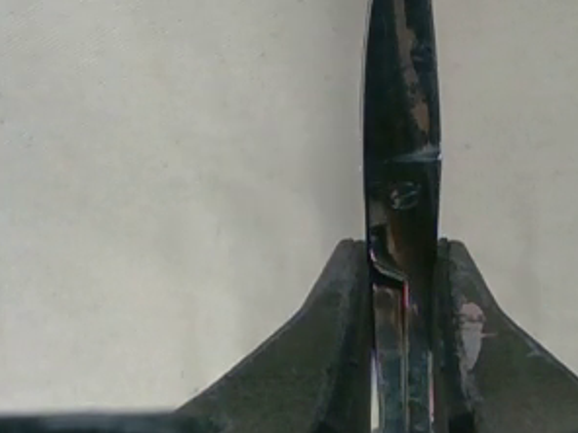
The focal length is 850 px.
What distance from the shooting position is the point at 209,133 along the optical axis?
181 millimetres

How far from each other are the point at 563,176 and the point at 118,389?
11.0 cm

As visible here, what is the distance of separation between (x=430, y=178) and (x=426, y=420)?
0.152 ft

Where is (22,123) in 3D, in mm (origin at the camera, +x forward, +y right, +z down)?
(182, -54, -19)

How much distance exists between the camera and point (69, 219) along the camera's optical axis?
18.8 cm

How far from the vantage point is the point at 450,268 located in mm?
125

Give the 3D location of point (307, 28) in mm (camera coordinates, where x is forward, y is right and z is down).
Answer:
(173, 4, -39)

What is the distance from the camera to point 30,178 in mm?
185

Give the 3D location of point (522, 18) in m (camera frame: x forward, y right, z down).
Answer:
(0.170, 0.049, -0.042)

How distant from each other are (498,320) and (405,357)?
0.052 m

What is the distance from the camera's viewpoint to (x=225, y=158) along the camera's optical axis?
18.2 centimetres

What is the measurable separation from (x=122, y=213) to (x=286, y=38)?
5.1 centimetres

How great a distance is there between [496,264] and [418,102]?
60 millimetres

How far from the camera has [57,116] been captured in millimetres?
181

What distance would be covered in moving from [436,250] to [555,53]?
0.183 ft

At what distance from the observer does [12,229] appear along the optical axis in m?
0.189

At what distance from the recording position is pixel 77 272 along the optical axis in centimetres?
19.1

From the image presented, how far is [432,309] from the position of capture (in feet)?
0.492
